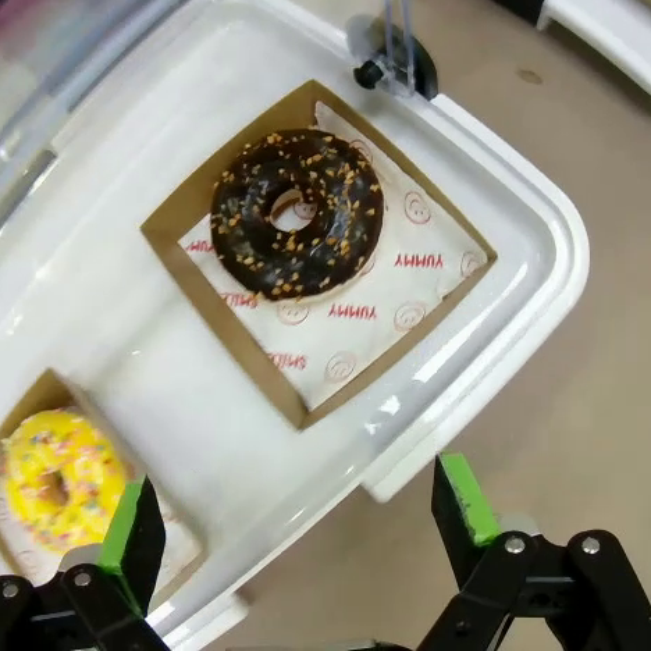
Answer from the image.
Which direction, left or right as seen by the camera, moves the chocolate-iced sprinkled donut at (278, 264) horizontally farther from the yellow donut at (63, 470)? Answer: Right
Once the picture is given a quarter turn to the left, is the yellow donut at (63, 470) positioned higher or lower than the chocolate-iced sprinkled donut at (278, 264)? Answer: Lower
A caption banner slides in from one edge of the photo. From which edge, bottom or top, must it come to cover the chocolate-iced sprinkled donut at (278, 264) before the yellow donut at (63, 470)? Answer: Top
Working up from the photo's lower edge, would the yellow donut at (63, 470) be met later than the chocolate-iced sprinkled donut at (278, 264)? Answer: No
